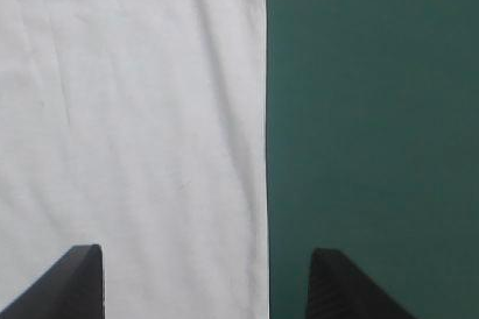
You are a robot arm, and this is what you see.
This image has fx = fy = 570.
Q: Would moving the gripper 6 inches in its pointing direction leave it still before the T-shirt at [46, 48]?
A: Yes.
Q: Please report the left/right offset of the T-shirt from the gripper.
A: Left 4.2 inches.
